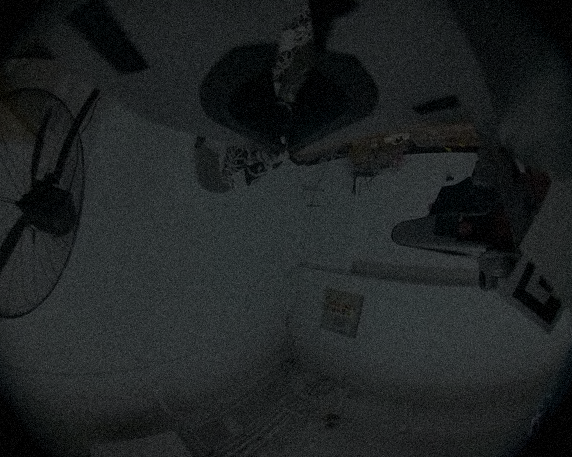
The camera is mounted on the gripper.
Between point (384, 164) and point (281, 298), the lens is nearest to point (384, 164).
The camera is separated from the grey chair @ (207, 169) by 3.0 feet.
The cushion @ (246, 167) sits 0.4 feet from the camera.
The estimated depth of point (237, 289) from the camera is 4.2 feet.
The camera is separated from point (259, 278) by 5.0 feet.
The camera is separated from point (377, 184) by 4.9 feet.
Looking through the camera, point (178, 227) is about 2.9 feet away.
